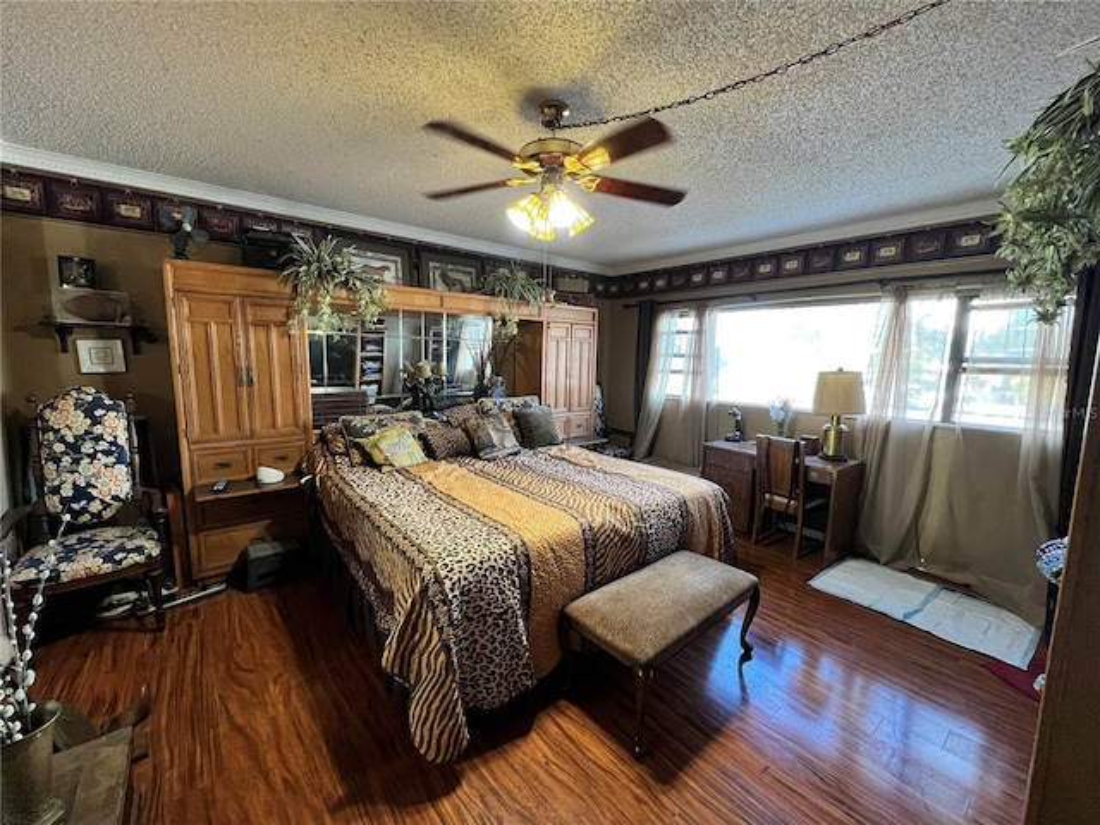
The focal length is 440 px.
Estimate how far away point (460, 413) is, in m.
3.568
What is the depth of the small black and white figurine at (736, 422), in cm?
409.2
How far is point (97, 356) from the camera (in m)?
2.748
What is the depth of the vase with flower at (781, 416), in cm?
385.5
